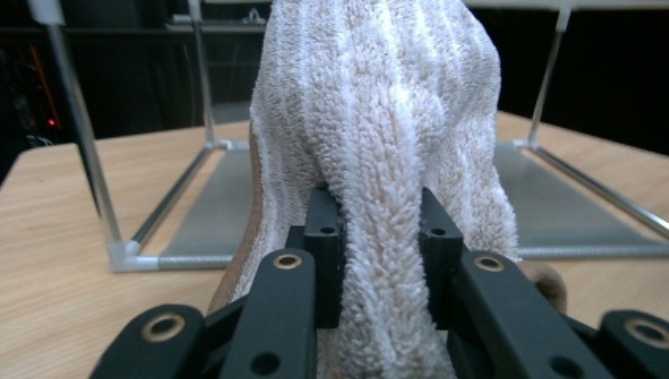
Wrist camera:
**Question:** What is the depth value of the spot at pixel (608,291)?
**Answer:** approx. 25.6 centimetres

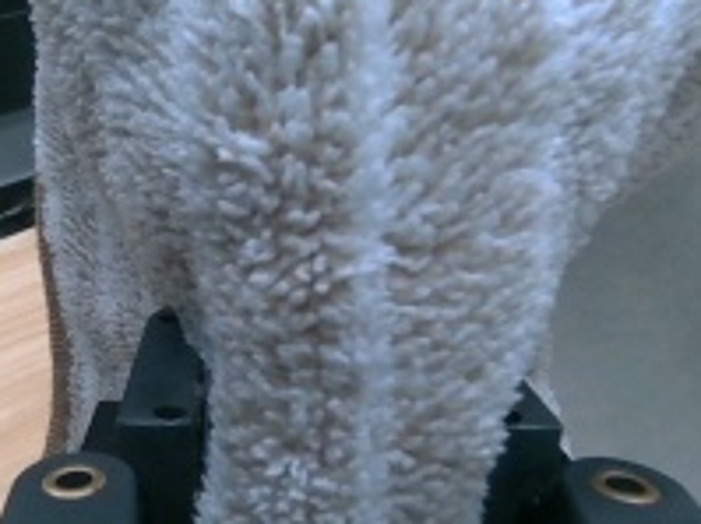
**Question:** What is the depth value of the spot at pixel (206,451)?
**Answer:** approx. 7.6 centimetres

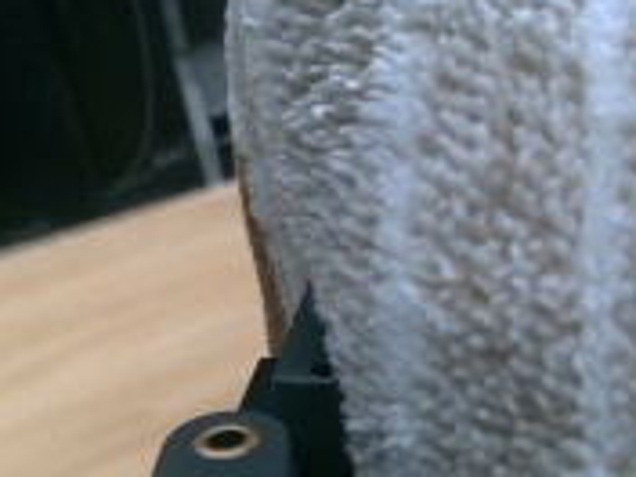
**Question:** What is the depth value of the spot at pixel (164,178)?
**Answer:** approx. 183.3 centimetres

